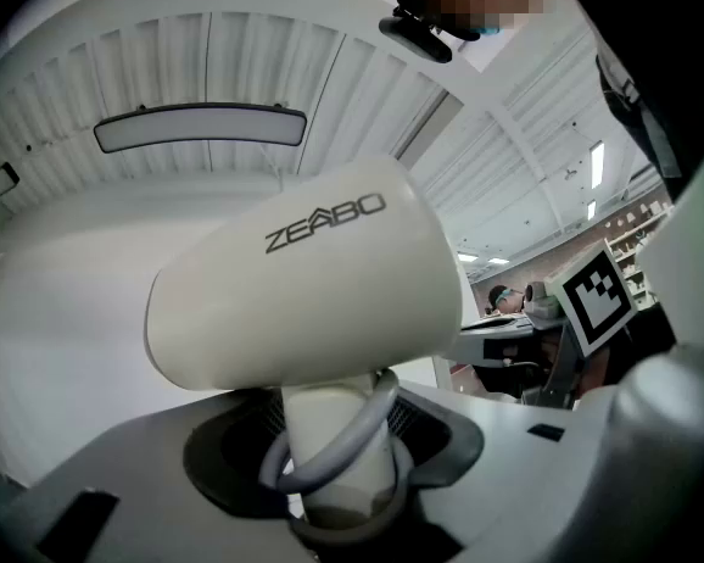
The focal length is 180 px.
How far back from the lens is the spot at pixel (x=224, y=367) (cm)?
around 5.6 centimetres
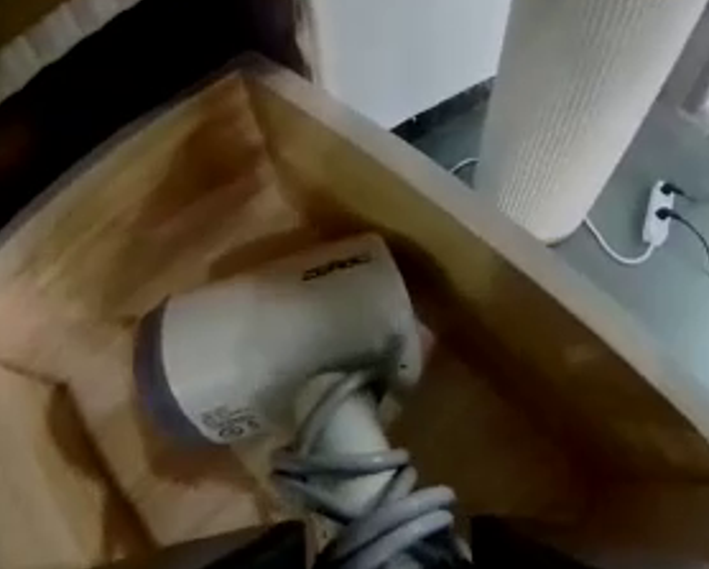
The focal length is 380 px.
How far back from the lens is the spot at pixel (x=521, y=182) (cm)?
around 55.0 centimetres
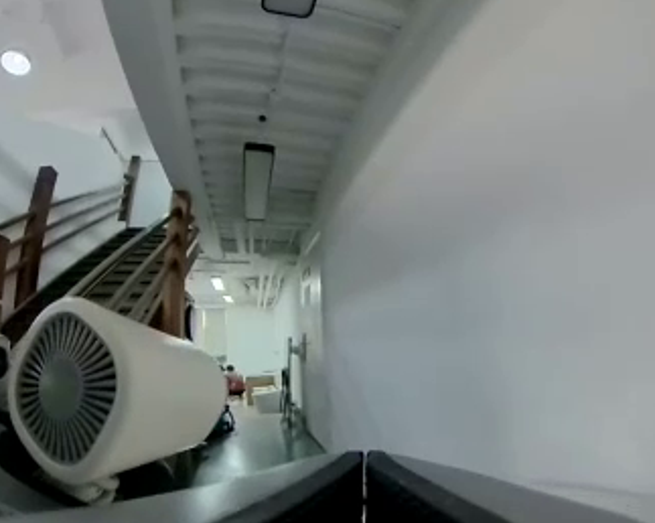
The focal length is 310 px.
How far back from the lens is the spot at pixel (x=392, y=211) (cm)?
around 116.7 centimetres
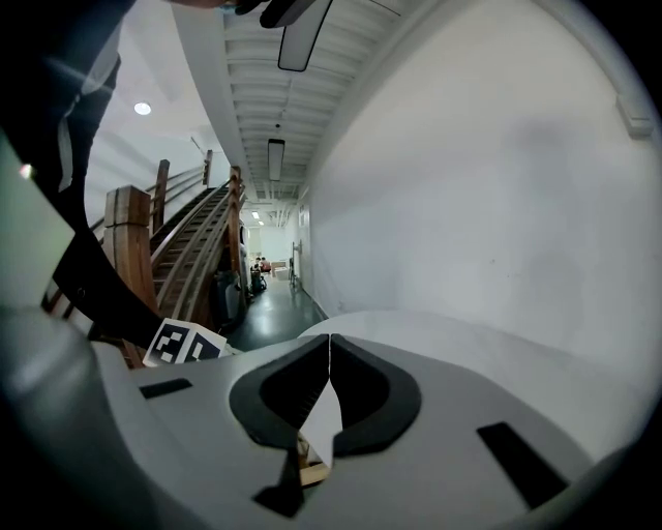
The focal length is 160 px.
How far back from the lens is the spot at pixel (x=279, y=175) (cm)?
around 212.0 centimetres
